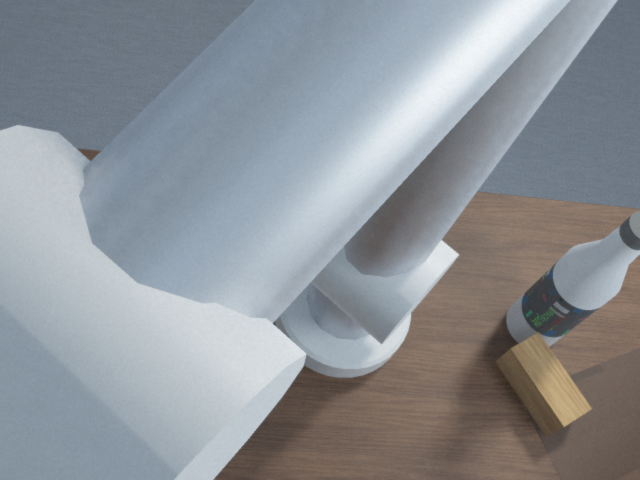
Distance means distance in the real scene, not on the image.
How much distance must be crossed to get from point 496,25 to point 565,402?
2.074ft

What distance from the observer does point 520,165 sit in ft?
6.712

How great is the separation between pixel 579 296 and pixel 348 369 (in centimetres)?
23.1

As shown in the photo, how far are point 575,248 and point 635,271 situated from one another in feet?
0.732

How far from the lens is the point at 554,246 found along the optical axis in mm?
967

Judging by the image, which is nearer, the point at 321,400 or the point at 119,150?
the point at 119,150

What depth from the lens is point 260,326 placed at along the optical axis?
0.851ft

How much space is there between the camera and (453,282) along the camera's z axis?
0.918 metres

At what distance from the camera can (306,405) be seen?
2.693 ft

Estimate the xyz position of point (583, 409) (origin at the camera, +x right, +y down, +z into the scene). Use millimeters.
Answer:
(264, 170, 833)

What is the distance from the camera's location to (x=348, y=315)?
0.746 metres

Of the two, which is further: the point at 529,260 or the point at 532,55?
the point at 529,260

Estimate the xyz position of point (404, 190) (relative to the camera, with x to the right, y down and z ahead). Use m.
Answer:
(0.061, -0.036, 0.598)

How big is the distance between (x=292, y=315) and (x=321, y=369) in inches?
2.40

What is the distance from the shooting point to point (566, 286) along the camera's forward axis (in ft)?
2.588

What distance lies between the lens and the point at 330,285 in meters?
0.724

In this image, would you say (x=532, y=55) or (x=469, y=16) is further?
(x=532, y=55)
